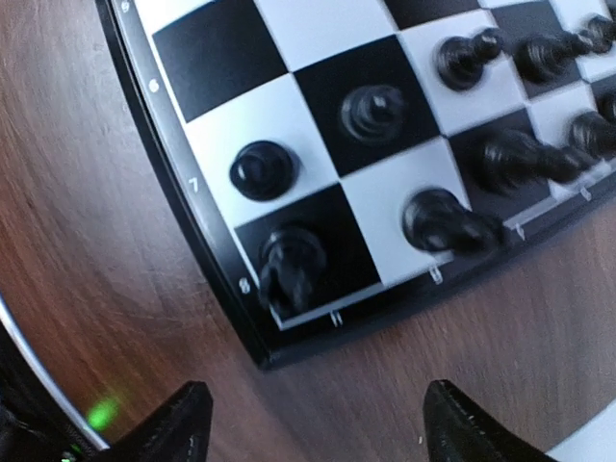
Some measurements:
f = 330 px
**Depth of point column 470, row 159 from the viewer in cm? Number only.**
8.5

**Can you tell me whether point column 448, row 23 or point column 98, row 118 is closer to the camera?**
point column 448, row 23

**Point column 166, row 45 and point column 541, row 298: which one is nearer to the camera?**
point column 166, row 45

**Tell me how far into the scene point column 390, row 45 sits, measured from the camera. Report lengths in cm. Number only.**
7.8

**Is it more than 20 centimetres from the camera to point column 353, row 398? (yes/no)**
no

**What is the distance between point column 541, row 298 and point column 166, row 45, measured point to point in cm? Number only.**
16.4

